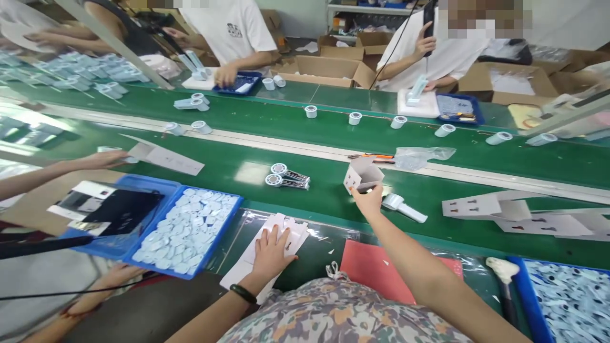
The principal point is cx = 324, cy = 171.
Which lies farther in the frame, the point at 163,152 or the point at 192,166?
the point at 192,166

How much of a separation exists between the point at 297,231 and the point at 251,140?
57.1 cm

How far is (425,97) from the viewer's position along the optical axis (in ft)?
2.735

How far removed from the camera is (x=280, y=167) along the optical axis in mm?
590

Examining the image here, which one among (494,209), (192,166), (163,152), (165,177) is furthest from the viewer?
(165,177)

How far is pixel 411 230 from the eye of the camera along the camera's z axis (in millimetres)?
544

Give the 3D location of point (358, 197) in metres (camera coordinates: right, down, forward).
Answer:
(0.105, 0.108, 0.471)

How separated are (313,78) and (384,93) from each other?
0.469m

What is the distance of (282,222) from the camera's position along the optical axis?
52.9 cm

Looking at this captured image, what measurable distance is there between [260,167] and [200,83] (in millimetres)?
806

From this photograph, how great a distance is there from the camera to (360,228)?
0.525 m

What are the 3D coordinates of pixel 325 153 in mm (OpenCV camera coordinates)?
(1, -101, 650)

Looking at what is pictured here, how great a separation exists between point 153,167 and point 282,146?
0.637 m

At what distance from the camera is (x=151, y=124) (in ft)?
2.369

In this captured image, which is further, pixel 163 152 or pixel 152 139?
pixel 152 139

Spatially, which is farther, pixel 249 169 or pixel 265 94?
pixel 265 94

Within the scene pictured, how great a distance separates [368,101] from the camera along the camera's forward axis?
1072 mm

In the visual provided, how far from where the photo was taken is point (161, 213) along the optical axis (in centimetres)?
54.4

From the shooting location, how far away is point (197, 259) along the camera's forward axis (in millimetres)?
468

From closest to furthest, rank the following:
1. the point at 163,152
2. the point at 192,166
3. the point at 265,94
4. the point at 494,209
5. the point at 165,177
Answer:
the point at 494,209 → the point at 163,152 → the point at 192,166 → the point at 165,177 → the point at 265,94

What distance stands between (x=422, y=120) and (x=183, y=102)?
1.255 meters

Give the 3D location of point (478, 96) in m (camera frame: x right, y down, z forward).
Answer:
(1.094, -0.712, 1.075)

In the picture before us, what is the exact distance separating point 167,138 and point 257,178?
1.579 feet
